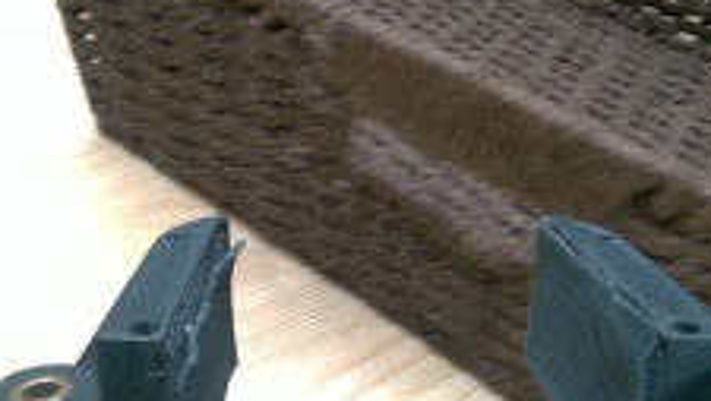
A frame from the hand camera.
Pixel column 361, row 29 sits 19cm from the camera.
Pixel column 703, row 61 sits 38cm from the camera.
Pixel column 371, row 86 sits 20cm from the camera.
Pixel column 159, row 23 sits 25cm from the camera.
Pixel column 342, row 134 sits 22cm from the camera.
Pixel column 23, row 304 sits 25cm from the camera.
